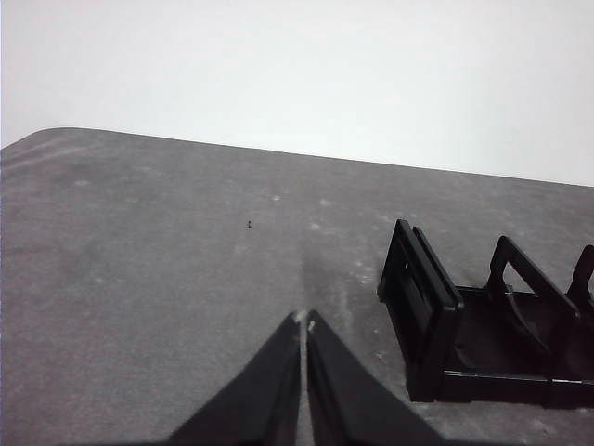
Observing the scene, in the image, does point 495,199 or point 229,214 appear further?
point 495,199

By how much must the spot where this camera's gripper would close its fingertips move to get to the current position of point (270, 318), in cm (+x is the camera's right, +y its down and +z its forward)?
(-2.8, 4.7, 21.8)

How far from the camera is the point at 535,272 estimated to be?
1.006 feet

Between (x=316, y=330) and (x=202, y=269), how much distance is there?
0.297 metres

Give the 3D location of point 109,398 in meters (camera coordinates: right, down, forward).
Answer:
(-0.118, 0.106, 0.258)

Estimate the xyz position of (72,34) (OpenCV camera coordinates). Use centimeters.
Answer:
(-35.6, -29.1, 65.2)

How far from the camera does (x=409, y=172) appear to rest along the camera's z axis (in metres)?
0.725

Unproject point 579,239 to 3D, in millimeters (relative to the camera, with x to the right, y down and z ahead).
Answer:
(367, 21, 564)

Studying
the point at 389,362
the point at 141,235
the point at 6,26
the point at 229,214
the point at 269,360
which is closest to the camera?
the point at 269,360

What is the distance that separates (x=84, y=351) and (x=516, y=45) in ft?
2.335

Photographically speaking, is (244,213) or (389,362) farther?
(244,213)

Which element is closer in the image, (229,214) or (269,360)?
(269,360)

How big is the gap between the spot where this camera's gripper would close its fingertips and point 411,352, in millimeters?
209

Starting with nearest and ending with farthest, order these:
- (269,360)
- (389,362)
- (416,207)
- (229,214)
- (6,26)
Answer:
(269,360) → (389,362) → (229,214) → (416,207) → (6,26)

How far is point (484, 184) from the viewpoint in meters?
0.718

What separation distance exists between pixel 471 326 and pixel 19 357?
33.7 centimetres

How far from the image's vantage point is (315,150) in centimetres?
73.8

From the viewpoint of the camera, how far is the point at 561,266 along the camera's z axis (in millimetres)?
489

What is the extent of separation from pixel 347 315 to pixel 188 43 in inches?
20.32

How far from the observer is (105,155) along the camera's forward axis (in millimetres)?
615

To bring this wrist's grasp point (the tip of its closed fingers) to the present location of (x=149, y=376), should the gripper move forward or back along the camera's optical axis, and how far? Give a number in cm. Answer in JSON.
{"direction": "forward", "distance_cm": 15.2}

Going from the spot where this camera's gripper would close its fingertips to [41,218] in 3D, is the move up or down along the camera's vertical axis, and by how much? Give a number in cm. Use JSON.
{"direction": "up", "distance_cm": 3.5}

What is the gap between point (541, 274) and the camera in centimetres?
30.2

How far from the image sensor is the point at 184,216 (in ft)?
1.571

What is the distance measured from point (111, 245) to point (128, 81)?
387 mm

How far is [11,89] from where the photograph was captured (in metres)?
0.689

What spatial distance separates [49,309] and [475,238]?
18.01 inches
